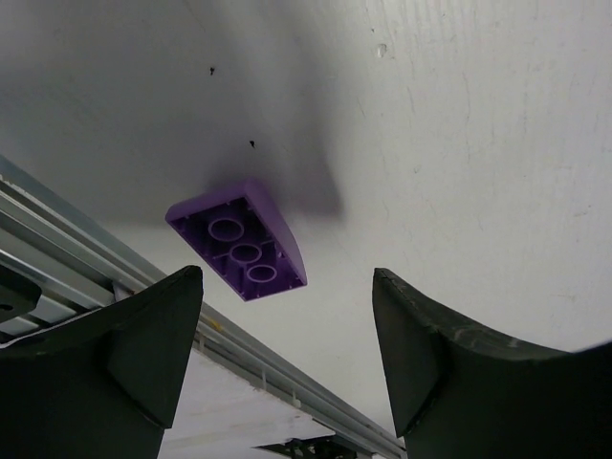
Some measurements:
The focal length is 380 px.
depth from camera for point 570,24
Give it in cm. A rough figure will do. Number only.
11

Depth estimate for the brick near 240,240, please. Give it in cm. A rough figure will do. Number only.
15

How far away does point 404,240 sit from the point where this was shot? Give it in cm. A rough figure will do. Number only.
19

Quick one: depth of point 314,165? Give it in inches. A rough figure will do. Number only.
6

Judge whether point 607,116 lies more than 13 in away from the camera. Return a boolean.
False

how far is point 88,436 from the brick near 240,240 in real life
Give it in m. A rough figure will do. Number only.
0.08

